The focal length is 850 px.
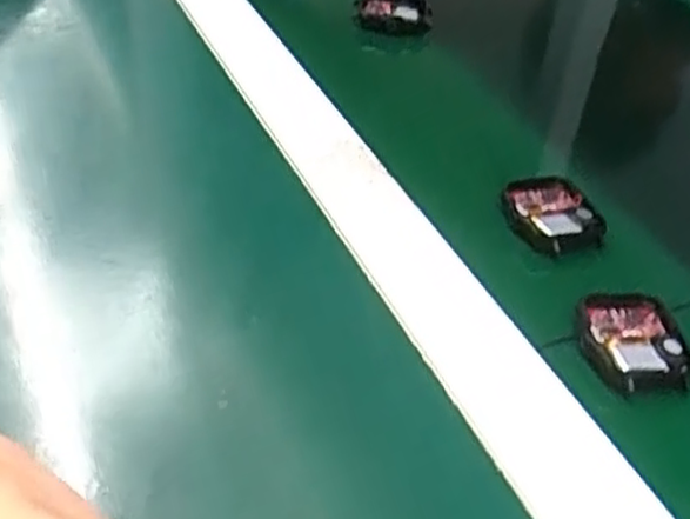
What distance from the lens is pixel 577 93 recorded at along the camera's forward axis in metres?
0.925

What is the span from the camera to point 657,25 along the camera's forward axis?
1144mm

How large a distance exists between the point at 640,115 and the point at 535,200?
1042mm

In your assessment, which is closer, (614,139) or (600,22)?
(600,22)

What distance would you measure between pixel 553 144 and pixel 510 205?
62.3cm

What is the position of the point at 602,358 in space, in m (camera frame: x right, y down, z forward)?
(0.095, 0.036, 0.314)

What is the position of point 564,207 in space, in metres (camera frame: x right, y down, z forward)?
(0.100, -0.024, 0.390)

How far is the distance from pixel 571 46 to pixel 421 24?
0.415m

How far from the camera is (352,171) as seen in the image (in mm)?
411

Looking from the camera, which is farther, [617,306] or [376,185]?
[376,185]

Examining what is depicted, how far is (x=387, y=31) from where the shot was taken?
0.523m

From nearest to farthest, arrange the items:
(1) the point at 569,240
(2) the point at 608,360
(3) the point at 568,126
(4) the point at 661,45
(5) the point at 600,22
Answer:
(2) the point at 608,360 < (1) the point at 569,240 < (5) the point at 600,22 < (3) the point at 568,126 < (4) the point at 661,45

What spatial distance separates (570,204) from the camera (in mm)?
391

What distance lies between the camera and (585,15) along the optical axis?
85.9cm

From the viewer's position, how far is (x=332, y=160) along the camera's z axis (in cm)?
41.4

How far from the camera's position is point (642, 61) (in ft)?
3.971

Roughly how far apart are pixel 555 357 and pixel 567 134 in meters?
0.678

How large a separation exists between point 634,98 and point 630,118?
57 mm

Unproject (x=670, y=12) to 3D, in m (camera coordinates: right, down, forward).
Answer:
(0.425, -0.322, 1.120)

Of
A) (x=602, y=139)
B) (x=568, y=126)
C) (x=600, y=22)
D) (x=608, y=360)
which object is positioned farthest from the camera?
(x=602, y=139)

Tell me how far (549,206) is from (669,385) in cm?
10.6

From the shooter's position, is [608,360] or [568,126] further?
[568,126]

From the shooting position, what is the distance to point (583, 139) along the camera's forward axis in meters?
1.336
